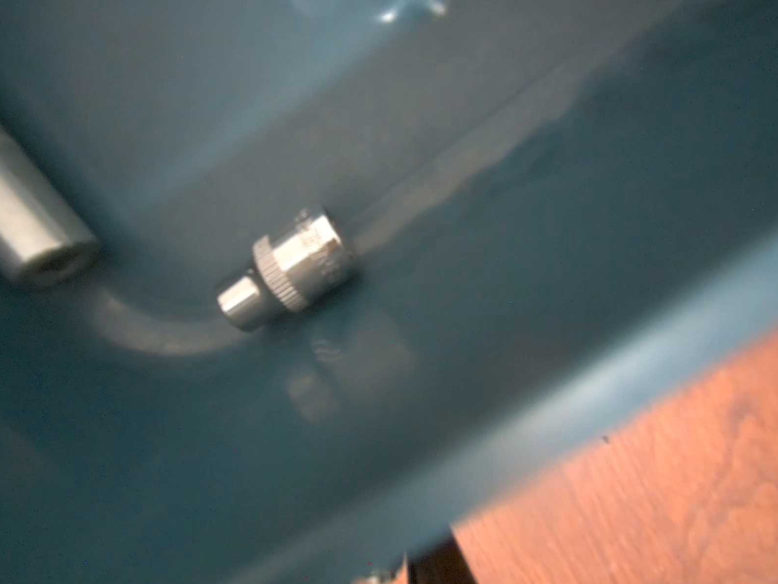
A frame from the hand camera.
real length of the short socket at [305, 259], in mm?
29 millimetres
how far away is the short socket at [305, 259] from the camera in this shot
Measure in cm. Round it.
7 centimetres
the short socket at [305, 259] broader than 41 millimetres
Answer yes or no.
no
